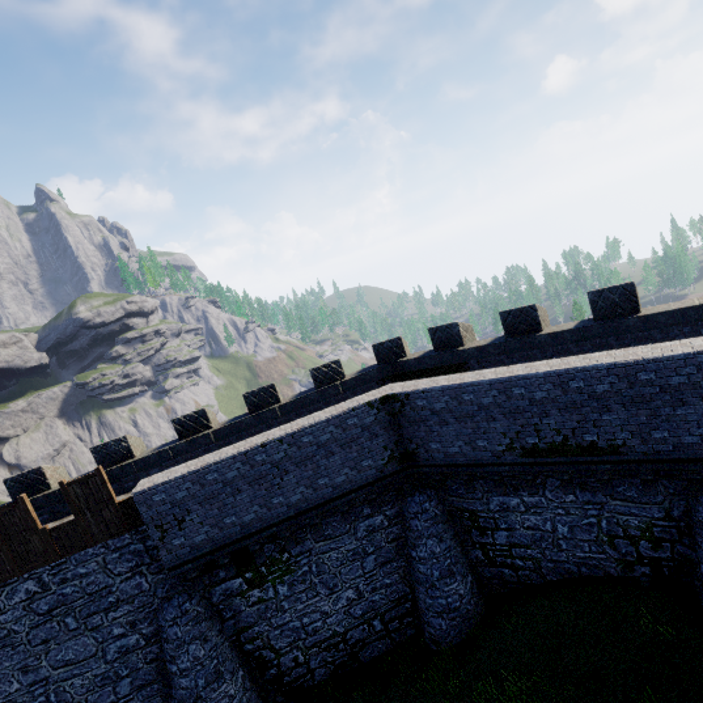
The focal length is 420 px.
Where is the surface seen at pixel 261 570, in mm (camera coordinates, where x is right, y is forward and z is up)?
(-2930, 14138, -7196)

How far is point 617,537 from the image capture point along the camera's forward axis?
11.4 meters

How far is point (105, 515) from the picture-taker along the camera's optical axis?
1315 cm

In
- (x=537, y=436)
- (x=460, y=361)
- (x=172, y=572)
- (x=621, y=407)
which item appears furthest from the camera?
(x=460, y=361)

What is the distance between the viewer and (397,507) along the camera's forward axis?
1468 centimetres

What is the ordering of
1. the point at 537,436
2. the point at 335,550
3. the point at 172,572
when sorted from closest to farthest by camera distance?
1. the point at 537,436
2. the point at 172,572
3. the point at 335,550

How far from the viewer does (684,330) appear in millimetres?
11911

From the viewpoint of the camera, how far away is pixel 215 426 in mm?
17487

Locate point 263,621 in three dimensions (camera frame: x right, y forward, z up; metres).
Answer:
(-2.88, 14.34, -8.99)

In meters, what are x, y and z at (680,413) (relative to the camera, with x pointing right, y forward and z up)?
(7.60, 9.22, -1.43)

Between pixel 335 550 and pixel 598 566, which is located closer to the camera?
pixel 598 566

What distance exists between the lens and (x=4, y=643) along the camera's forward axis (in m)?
13.1

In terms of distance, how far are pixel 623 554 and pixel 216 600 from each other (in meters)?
12.5

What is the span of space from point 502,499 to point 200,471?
30.7 ft

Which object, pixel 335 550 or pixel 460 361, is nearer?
pixel 335 550

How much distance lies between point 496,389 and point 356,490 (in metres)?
5.78

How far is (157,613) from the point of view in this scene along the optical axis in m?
13.6

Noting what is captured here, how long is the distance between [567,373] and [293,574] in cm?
1088

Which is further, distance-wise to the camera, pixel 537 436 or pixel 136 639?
pixel 136 639

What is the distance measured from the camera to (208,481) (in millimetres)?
13092

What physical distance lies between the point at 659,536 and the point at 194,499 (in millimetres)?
13181

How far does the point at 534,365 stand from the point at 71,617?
15.6 meters

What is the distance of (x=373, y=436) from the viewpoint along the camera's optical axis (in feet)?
45.2
